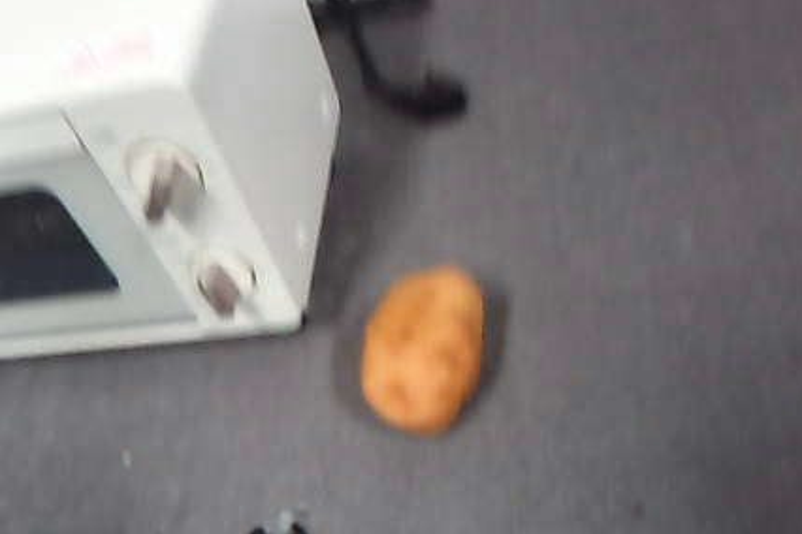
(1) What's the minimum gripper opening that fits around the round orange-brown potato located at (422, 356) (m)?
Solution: My estimate is 0.061 m.
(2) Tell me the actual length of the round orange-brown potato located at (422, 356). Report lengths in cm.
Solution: I make the round orange-brown potato located at (422, 356) about 9.2 cm.
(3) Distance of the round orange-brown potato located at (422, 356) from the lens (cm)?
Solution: That's 43.2 cm.
